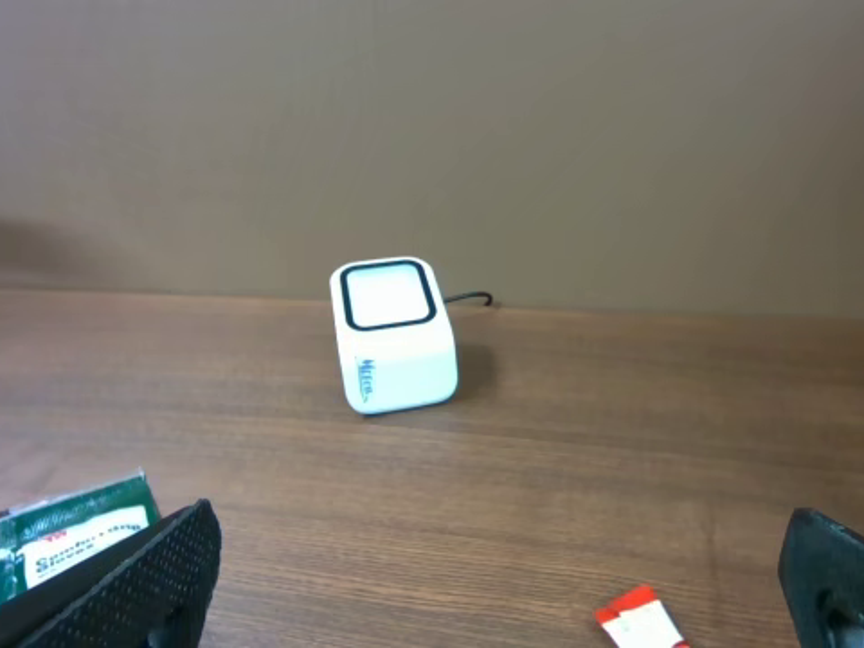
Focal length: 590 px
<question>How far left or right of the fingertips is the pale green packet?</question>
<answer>left 27.4 cm</answer>
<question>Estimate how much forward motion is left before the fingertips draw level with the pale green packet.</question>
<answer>16.7 cm</answer>
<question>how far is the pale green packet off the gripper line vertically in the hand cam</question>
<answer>down 17.8 cm</answer>
